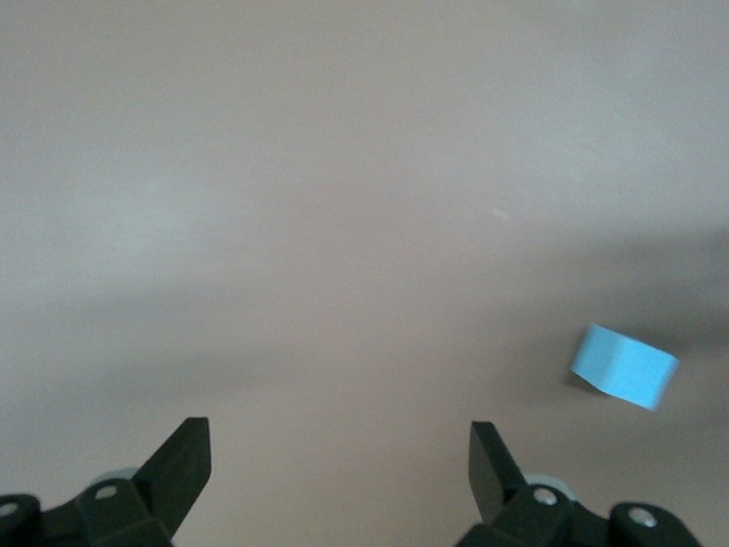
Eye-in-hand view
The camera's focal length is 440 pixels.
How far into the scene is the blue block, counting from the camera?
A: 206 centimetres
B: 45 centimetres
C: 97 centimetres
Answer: B
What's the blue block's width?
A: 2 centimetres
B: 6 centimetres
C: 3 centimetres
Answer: B
